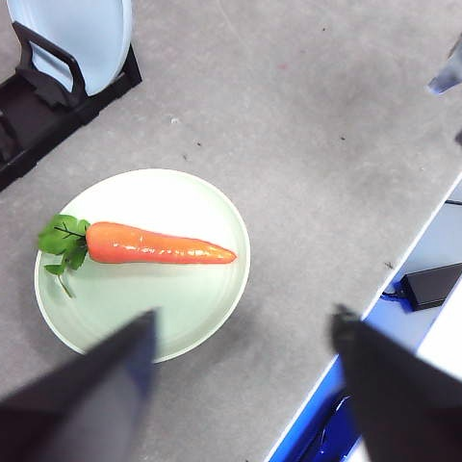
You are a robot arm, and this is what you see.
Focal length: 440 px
Straight-line range from the fingertips to the plate near (194, 297): 29 cm.
From the hand's current position, the carrot near (114, 243) is to the left.
From where the picture was taken, the carrot near (114, 243) is about 41 cm away.
